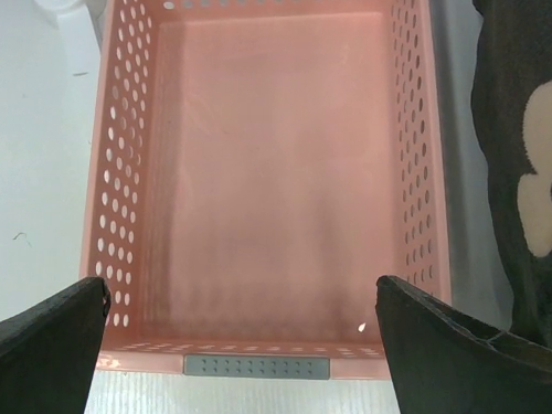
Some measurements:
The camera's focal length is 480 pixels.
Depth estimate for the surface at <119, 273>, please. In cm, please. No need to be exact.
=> 31
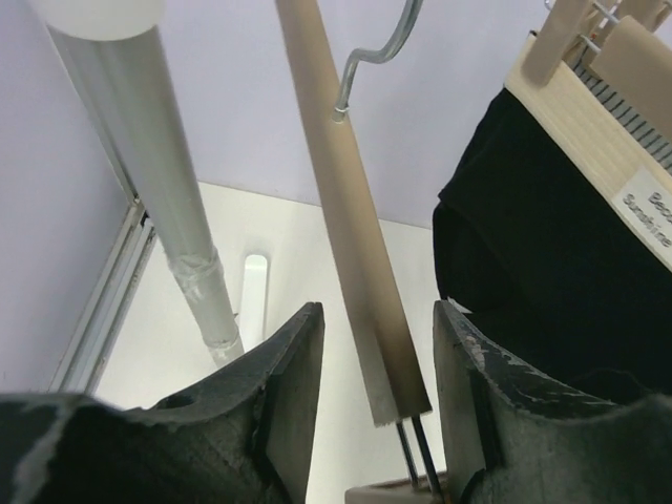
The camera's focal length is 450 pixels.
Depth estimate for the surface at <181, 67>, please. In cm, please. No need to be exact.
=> 50
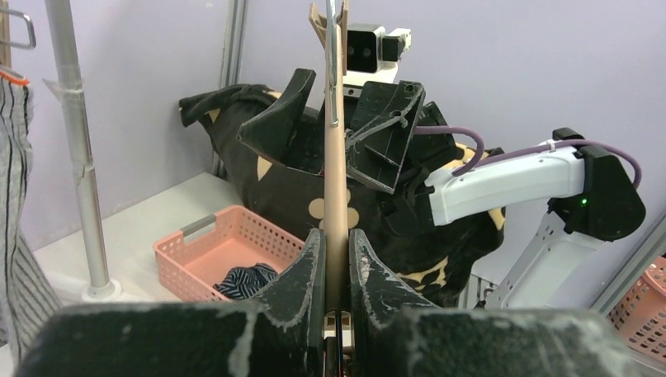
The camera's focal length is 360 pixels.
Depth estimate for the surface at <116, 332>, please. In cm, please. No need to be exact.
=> 4
